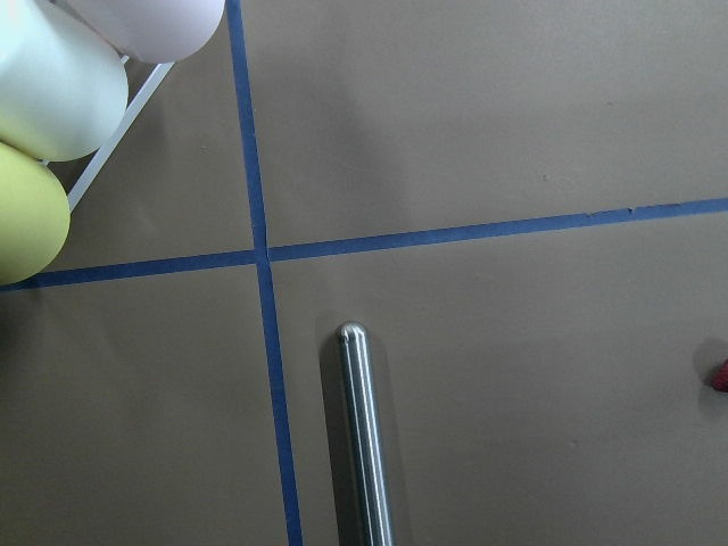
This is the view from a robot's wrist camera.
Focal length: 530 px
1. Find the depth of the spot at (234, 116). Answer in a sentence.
Seen from the camera, the spot at (234, 116) lies at a depth of 14.4 in.
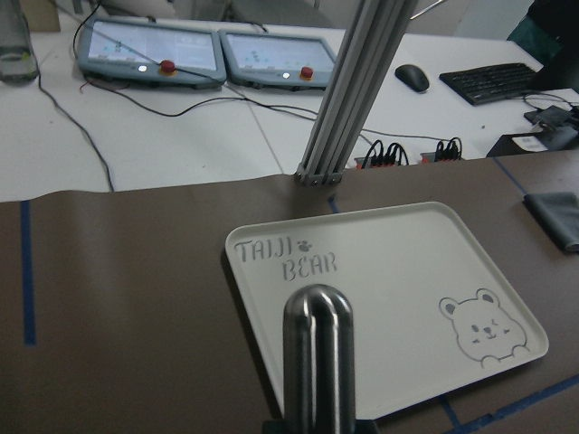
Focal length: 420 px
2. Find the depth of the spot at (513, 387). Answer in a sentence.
Seen from the camera, the spot at (513, 387) lies at a depth of 19.9 in.
